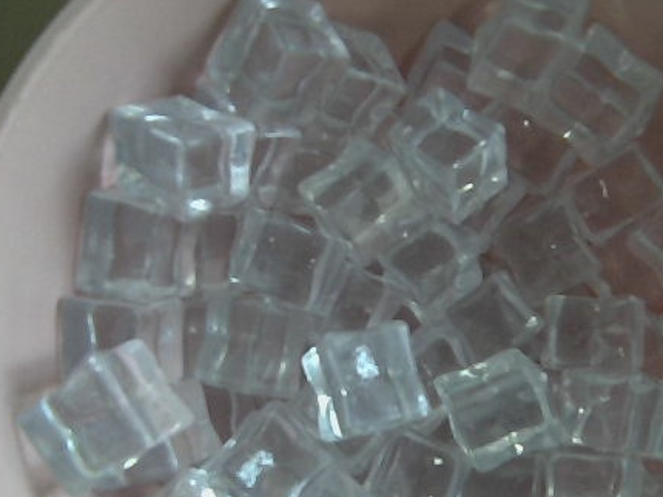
Query: Width of the ice at (181, 150) please.
Result: 30mm
Query: Please report the distance between the lens and the ice at (181, 150).
Result: 157mm
